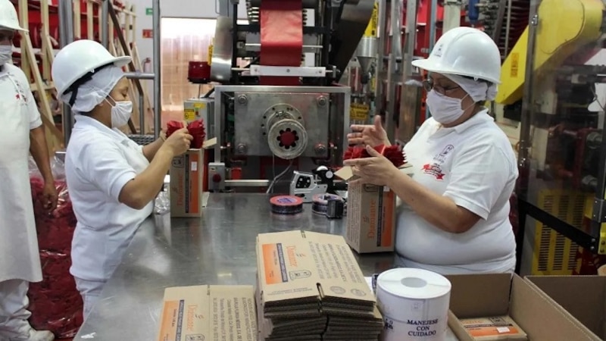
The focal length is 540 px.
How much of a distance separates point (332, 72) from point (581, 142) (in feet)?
4.22

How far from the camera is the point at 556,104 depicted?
99.2 inches

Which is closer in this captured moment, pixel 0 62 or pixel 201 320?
pixel 201 320

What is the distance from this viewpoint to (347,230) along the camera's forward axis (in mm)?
1945

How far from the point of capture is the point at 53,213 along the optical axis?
286 centimetres

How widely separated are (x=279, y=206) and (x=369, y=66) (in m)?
2.86

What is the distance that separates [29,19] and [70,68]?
3.49 metres

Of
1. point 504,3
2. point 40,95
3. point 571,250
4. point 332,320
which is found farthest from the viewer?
point 40,95

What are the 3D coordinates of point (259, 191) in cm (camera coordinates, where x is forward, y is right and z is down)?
(295, -24, 11)

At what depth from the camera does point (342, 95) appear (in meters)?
2.90

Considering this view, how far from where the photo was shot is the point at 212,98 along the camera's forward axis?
3.04 metres

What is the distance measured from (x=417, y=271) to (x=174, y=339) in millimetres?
504

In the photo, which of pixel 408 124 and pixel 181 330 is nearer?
pixel 181 330

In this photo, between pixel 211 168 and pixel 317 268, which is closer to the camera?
pixel 317 268

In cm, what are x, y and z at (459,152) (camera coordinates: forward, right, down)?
(163, 47, -5)

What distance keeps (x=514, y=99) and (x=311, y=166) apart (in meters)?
1.19

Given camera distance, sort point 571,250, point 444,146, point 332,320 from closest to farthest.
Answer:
point 332,320
point 444,146
point 571,250

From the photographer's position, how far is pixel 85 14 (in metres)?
6.32

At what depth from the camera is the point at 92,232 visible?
75.5 inches

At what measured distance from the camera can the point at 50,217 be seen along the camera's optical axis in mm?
2871

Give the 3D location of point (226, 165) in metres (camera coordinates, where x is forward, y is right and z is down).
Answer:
(2.87, -0.41, -0.03)

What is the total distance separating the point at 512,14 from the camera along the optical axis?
3.20 metres

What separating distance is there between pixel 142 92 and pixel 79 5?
2.58m
